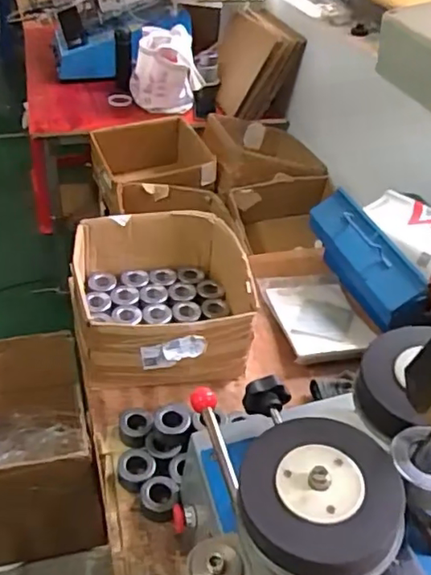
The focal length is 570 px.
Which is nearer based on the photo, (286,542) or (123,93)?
(286,542)

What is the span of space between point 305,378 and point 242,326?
0.22 meters

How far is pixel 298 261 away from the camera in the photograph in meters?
1.44

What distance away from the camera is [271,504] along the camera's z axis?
0.48 meters

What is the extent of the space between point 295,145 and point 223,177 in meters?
0.43

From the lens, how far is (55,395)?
124.1 centimetres

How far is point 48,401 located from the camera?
1252 millimetres

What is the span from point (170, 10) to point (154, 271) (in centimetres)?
131.3

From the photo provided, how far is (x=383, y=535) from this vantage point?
1.493ft

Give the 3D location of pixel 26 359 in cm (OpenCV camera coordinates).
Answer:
(-39.6, 15.0, 117.1)

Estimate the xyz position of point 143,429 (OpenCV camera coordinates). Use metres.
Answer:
(-0.124, 0.244, 0.973)

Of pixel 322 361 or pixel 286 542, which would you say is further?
pixel 322 361

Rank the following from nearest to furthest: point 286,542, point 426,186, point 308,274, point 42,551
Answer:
1. point 286,542
2. point 42,551
3. point 308,274
4. point 426,186

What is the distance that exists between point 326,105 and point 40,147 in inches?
41.79

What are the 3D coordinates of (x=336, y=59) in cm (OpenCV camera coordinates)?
(36.6, -69.7, 182.0)

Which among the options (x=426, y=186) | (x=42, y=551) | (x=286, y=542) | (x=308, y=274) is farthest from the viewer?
(x=426, y=186)

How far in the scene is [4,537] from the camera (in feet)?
3.48

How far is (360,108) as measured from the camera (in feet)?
6.19

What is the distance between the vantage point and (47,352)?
1.17m

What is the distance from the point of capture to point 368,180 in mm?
2021

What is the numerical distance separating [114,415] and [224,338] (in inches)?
9.86

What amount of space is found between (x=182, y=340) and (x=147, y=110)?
4.009ft

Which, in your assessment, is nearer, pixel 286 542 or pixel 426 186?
pixel 286 542
